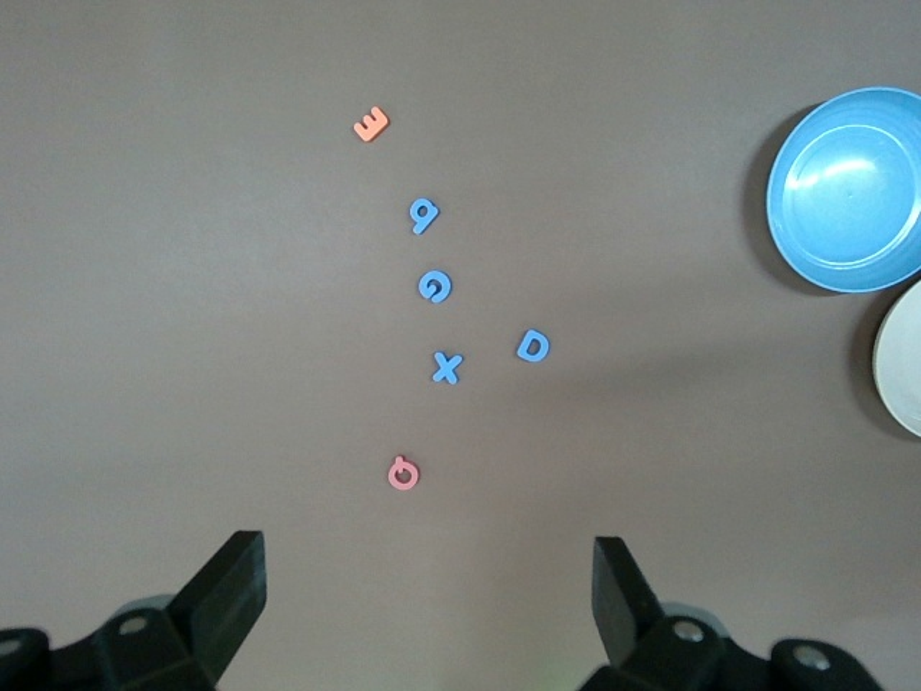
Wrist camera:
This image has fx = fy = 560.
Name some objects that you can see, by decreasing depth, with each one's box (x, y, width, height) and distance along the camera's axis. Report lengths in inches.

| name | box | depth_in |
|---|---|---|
| blue letter | [432, 351, 31, 33] | 23.6 |
| blue letter | [517, 330, 33, 33] | 23.4 |
| blue letter | [419, 271, 33, 33] | 23.0 |
| blue letter | [409, 197, 30, 38] | 22.7 |
| blue bowl | [767, 86, 154, 206] | 22.5 |
| orange letter | [354, 107, 36, 36] | 22.0 |

